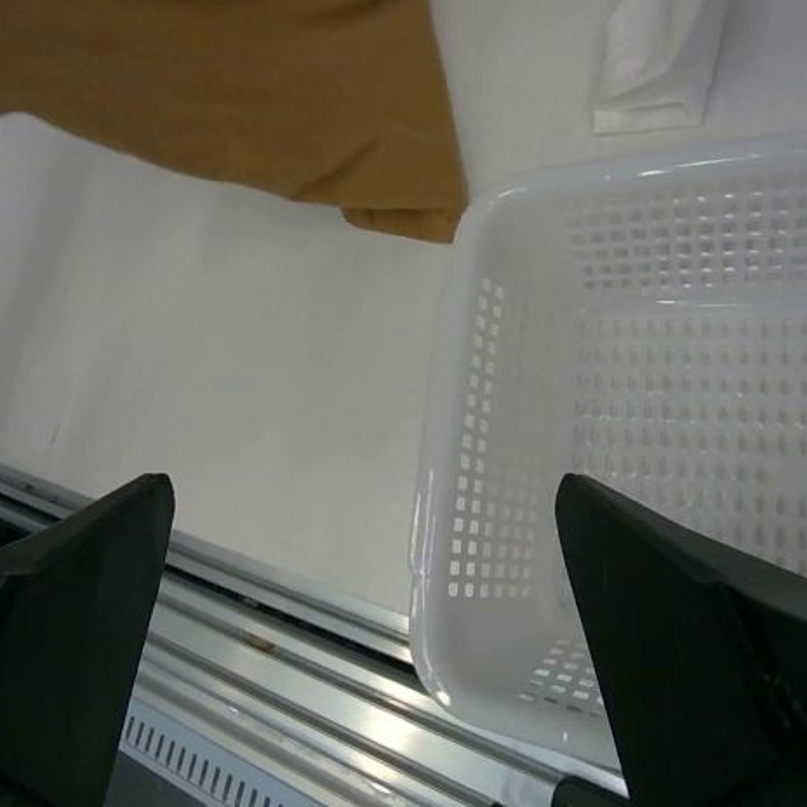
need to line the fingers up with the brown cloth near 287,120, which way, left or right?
Left
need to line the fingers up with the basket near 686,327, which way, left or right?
Right
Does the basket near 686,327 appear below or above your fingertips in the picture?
Above
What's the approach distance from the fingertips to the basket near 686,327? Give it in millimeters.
About 195 mm
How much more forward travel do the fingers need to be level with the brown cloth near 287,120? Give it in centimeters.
About 37 cm
